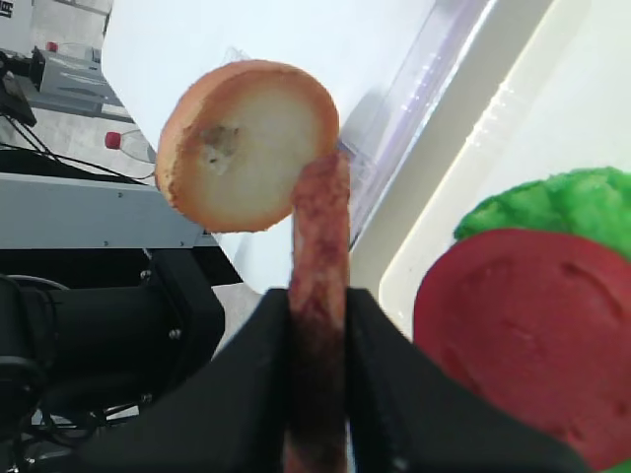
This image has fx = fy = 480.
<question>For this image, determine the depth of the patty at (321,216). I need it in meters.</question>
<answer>About 0.105 meters.</answer>
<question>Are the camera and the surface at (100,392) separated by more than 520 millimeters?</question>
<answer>No.</answer>
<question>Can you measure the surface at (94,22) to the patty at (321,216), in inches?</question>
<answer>151.3 inches</answer>
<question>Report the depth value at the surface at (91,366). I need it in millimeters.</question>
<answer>The surface at (91,366) sits about 349 millimeters away.</answer>
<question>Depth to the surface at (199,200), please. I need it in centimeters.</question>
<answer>Around 23.2 centimeters.</answer>
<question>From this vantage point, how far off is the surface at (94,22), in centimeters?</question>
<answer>334.5 centimeters.</answer>
